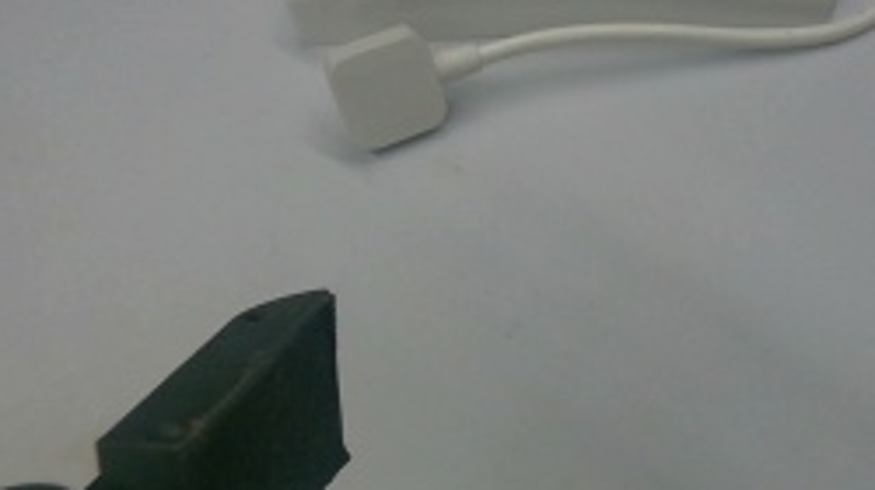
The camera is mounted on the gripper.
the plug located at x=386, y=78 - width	3.7 centimeters
